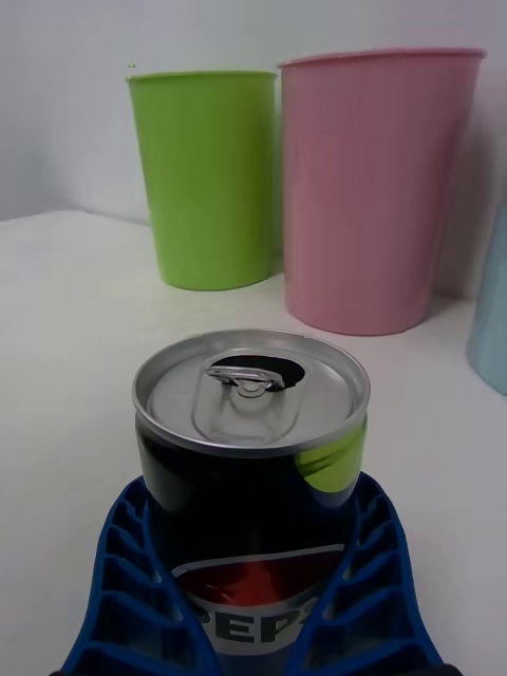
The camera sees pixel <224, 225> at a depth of 0.457 m.
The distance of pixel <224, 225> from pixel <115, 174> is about 0.427 m.
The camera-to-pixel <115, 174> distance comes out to 0.772 m.
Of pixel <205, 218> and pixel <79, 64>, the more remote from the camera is pixel <79, 64>.
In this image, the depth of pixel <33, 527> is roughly 0.216 m.
